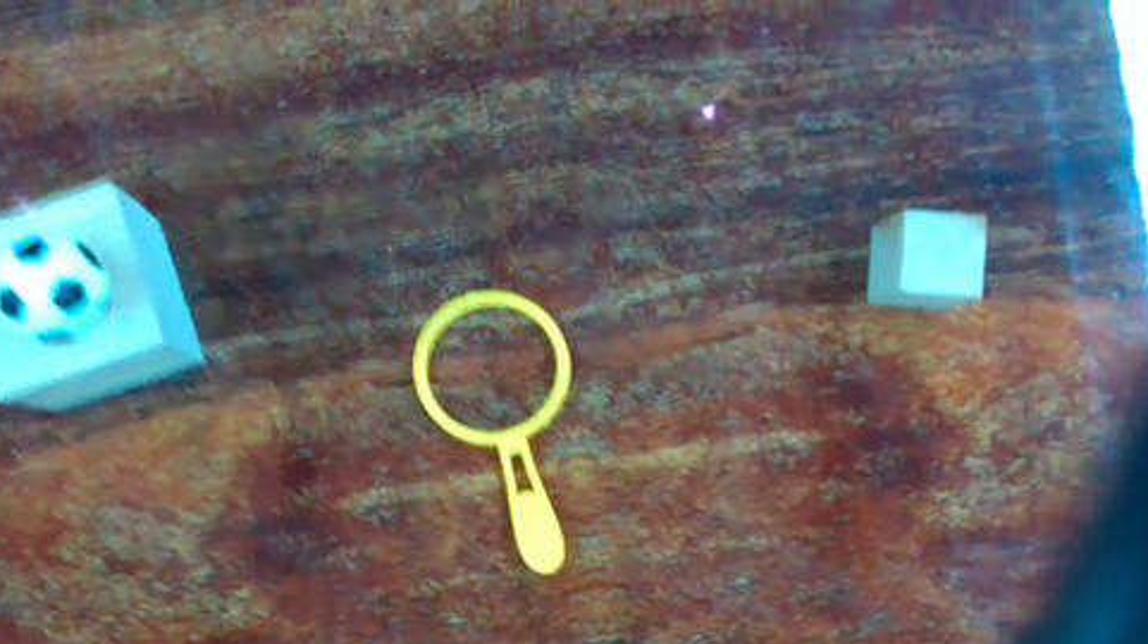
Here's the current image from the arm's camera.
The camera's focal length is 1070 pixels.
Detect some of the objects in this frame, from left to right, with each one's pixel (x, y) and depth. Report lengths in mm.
- yellow magnifying glass: [540, 540], 415 mm
- small white cube: [920, 258], 389 mm

